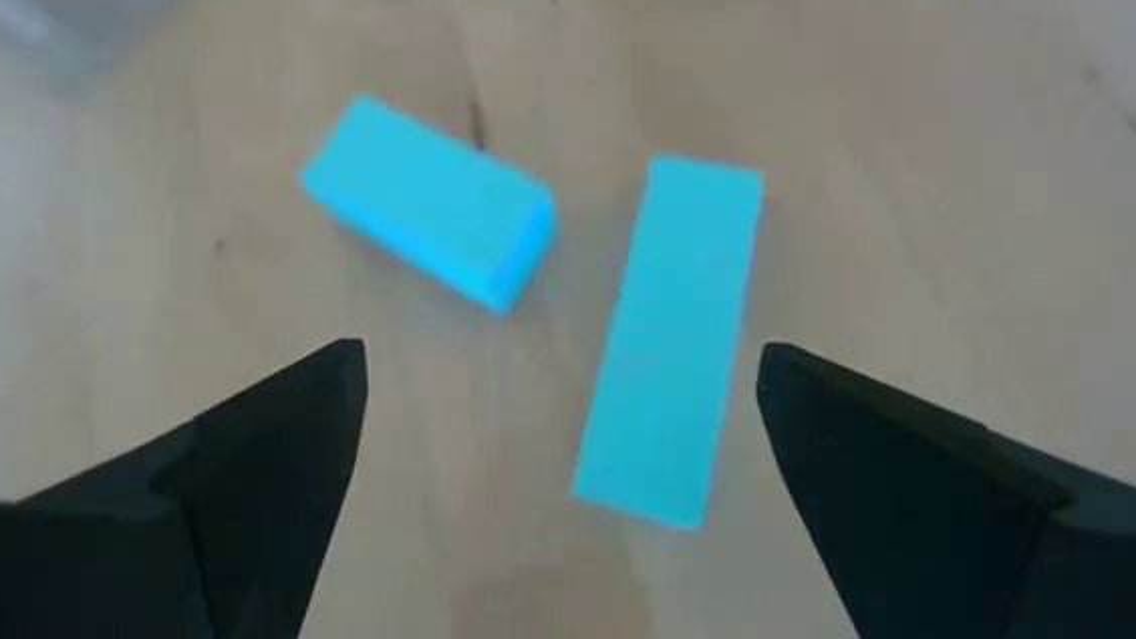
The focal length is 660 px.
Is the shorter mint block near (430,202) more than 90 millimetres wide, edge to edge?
no
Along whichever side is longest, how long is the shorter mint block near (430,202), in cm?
7.0 centimetres
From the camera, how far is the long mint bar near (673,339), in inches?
6.5 inches
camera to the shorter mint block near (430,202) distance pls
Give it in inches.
7.0 inches
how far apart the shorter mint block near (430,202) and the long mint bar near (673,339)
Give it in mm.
73 millimetres
